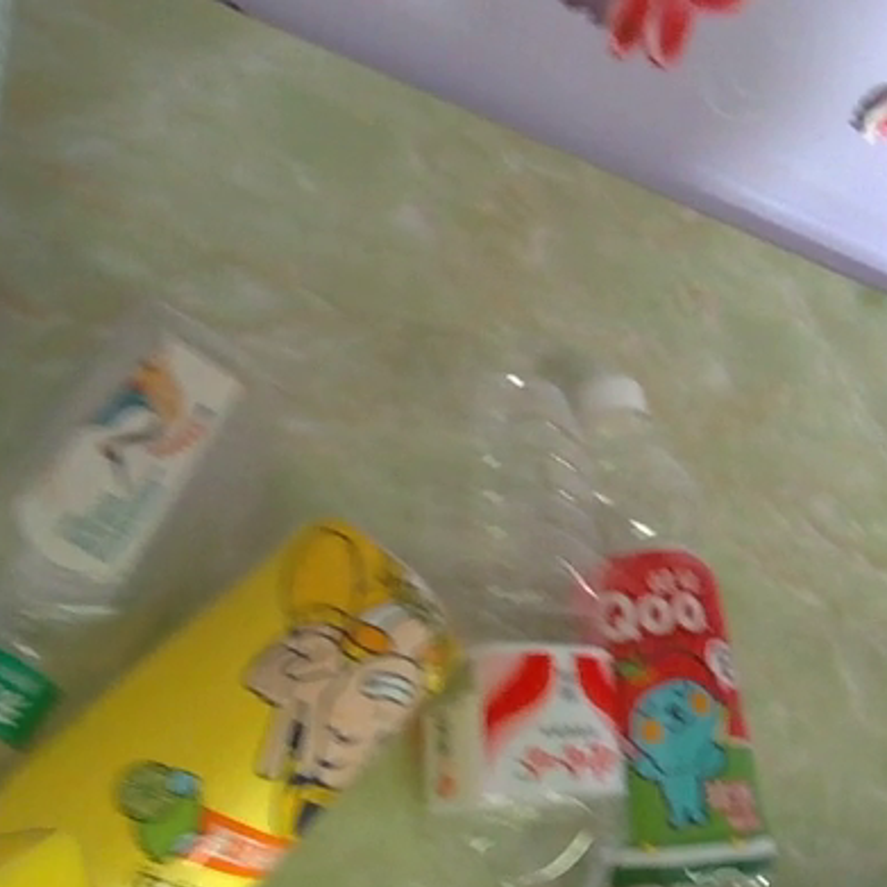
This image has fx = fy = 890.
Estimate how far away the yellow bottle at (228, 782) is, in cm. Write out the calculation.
Actual size: about 6.4 cm
Edge pixels: (130, 673), (287, 847)
Size in pixels = sqrt((287 - 130)^2 + (847 - 673)^2) = 234 px
Depth = focal length * actual size / size in pixels = 890 * 6.4 / 234 = 24.3 cm
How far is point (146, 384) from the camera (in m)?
0.260
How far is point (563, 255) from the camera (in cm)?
45.9
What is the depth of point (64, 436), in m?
0.245
